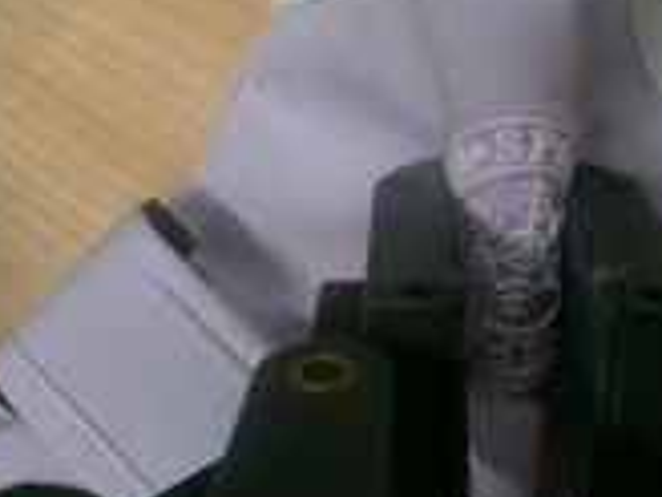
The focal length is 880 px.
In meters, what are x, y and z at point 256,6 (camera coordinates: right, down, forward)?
(-0.017, -0.057, 0.205)

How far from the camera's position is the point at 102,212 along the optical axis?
0.675ft

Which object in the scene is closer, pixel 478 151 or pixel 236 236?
pixel 478 151

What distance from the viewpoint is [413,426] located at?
0.077 m

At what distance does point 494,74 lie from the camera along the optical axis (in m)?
0.093

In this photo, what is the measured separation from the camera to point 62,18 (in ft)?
0.734

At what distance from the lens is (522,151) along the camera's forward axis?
0.090 metres

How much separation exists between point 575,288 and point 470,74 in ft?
0.086

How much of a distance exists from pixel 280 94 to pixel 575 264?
0.053 m

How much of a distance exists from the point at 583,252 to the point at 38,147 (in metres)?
0.165

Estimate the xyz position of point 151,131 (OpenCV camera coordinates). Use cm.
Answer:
(-4.1, -2.7, 20.6)

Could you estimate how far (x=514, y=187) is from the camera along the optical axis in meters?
0.089

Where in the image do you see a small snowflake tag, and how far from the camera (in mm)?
[510, 244], 90 mm

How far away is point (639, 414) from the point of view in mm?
75

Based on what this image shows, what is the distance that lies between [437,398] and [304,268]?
58mm

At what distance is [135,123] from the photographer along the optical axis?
208 millimetres
